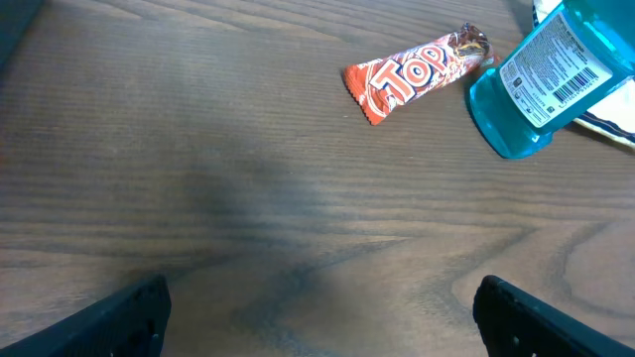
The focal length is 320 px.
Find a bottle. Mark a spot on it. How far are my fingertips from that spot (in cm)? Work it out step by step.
Where the fingertips would meet: at (316, 293), depth: about 9.5 cm
Bottle: at (570, 64), depth: about 20.6 cm
Forward = object depth - fingertip depth = 20.6 - 9.5 = 11.1 cm
Right of the fingertips: about 16.3 cm
Down from the fingertips: about -10.8 cm
Total distance = sqrt(forward^2 + right^2 + down^2) = sqrt(11.1^2 + 16.3^2 + (-10.8)^2) = 22.5 cm
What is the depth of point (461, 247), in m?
0.222
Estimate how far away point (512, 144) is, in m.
0.259
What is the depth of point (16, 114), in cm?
18.3
